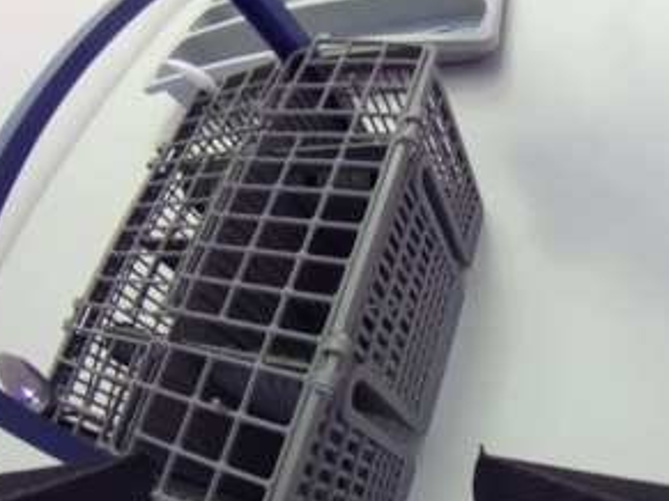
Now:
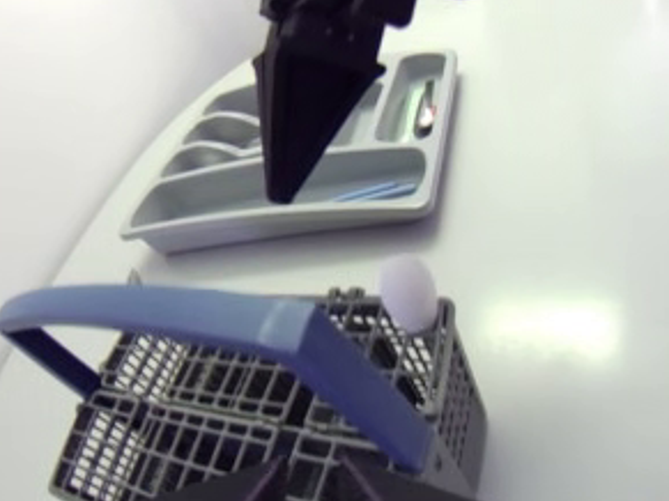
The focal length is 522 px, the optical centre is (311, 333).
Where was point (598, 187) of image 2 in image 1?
[667, 43]
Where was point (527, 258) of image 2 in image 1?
[601, 98]
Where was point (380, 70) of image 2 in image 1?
out of view
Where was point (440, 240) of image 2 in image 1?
[504, 78]
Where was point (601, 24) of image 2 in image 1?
out of view
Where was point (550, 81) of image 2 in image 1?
out of view
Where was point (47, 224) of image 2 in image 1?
hidden
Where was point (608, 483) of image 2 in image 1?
out of view
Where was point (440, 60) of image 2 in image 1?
out of view
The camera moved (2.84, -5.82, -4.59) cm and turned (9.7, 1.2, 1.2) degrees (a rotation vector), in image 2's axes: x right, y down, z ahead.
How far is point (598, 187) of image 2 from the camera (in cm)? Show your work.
Same point in image 1: (667, 43)
Lens distortion: too large to triangulate
Estimated depth: about 37.5 cm
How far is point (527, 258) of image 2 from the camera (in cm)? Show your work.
Same point in image 1: (601, 98)
Lens distortion: too large to triangulate
Estimated depth: about 37.0 cm
